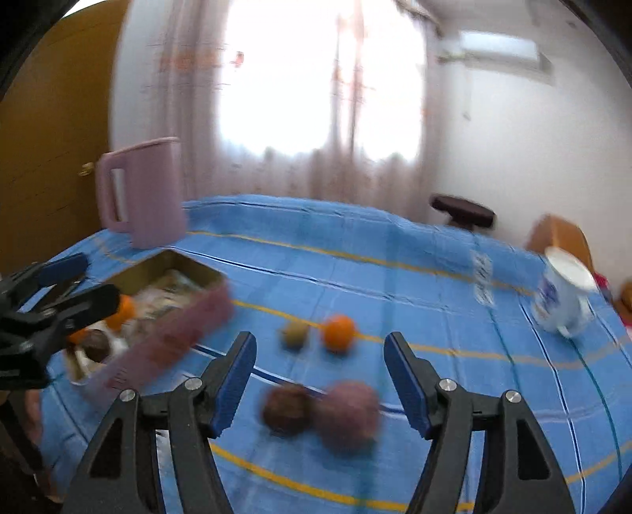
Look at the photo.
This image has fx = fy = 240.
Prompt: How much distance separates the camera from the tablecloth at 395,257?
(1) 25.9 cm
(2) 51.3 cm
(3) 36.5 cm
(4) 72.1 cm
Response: (3) 36.5 cm

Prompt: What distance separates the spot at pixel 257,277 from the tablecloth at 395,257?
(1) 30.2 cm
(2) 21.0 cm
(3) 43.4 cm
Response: (2) 21.0 cm

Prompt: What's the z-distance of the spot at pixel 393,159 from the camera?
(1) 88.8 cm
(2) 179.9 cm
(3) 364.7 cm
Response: (2) 179.9 cm

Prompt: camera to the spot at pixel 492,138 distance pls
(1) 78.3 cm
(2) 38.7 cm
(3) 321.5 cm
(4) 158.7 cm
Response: (4) 158.7 cm

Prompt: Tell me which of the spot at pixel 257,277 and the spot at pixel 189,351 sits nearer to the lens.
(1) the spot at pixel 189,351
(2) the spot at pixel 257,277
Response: (1) the spot at pixel 189,351

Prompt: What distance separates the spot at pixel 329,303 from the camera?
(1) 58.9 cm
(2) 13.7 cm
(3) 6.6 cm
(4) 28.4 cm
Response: (4) 28.4 cm

